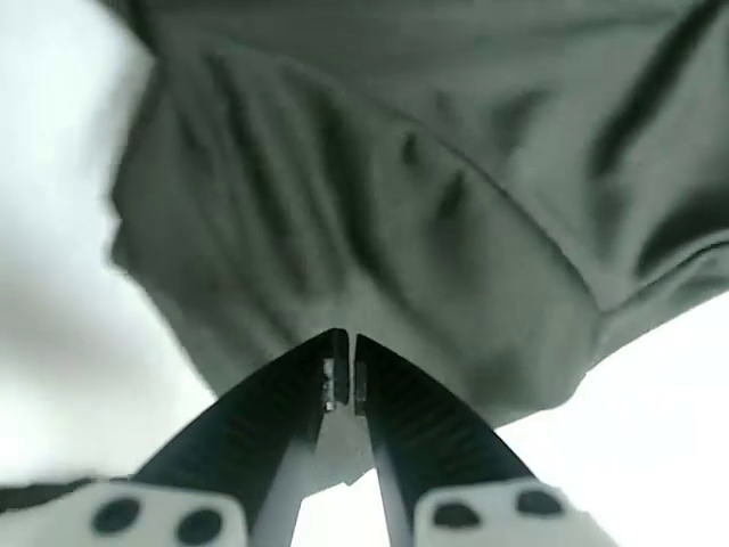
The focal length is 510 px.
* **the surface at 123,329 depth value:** 0.15 metres
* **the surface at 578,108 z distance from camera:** 0.13 metres
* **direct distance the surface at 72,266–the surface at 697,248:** 0.17 metres
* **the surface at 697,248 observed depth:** 0.14 metres
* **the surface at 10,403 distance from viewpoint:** 0.16 metres
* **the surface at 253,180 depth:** 0.14 metres
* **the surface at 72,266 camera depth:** 0.14 metres
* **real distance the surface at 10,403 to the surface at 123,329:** 0.05 metres
